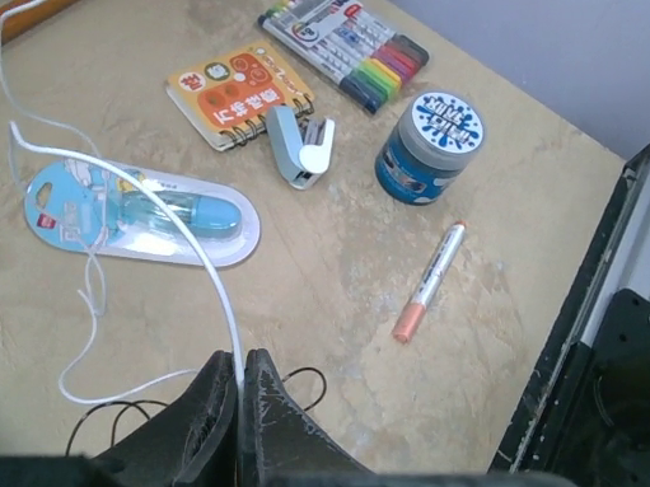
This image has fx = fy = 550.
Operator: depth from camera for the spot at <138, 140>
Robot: The camera sees the spot at <138, 140> at a depth of 42.2 centimetres.
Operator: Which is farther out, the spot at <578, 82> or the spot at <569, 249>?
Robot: Depth comparison of the spot at <578, 82> and the spot at <569, 249>: the farther is the spot at <578, 82>.
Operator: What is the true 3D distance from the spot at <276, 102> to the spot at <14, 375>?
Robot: Measured point to point, the spot at <276, 102> and the spot at <14, 375> are 29.1 centimetres apart.
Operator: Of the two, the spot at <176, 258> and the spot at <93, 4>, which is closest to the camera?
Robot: In the comparison between the spot at <176, 258> and the spot at <93, 4>, the closer to the camera is the spot at <176, 258>.
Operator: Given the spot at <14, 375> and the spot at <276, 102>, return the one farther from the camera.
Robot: Comparing the spot at <276, 102> and the spot at <14, 375>, the more distant object is the spot at <276, 102>.
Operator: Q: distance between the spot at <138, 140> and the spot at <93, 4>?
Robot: The actual distance between the spot at <138, 140> and the spot at <93, 4> is close to 15.2 centimetres.
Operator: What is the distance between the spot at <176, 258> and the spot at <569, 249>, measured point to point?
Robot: distance from the spot at <176, 258> to the spot at <569, 249> is roughly 34.2 centimetres
